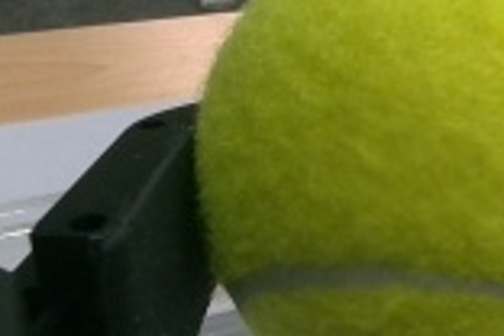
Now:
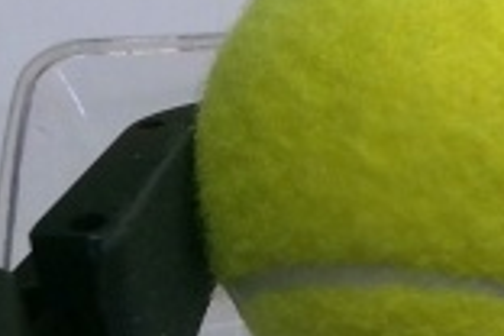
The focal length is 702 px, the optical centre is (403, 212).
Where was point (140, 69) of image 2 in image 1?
out of view
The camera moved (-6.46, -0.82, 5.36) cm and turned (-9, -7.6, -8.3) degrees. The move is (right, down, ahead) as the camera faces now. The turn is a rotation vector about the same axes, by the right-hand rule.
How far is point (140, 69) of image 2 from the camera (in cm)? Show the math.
Same point in image 1: out of view, so can't triangulate
Depth ~ 14.5 cm
